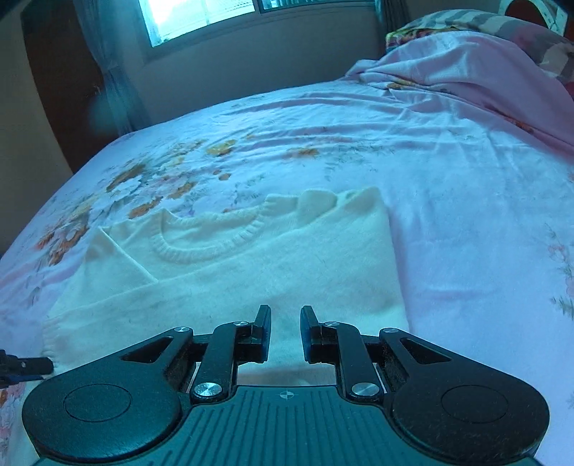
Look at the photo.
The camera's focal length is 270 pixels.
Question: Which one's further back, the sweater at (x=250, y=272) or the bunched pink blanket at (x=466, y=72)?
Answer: The bunched pink blanket

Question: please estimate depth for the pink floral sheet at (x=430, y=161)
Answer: Around 31.4 centimeters

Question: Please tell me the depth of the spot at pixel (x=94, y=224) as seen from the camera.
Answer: Around 40.5 centimeters

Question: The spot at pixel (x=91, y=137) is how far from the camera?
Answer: Around 172.0 centimeters

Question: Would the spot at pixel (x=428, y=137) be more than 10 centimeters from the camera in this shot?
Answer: Yes

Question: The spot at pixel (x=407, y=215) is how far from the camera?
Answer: Around 24.6 centimeters

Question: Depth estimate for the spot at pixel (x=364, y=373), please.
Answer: Around 6.2 centimeters

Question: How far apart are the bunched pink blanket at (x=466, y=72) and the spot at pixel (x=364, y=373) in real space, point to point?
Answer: Around 62.9 centimeters

